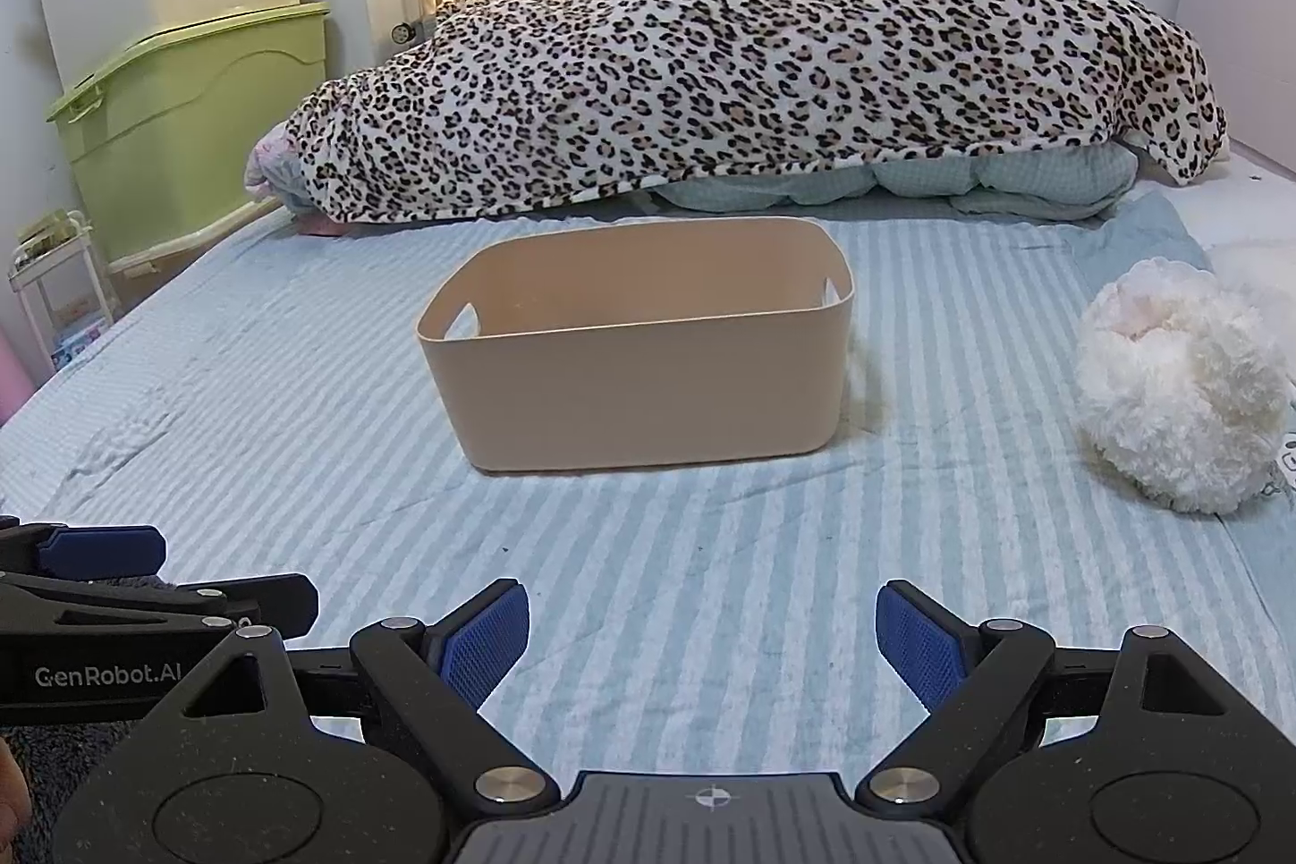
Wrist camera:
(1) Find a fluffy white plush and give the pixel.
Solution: 1181,391
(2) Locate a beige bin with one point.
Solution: 636,364
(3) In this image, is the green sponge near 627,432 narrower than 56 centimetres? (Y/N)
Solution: not visible
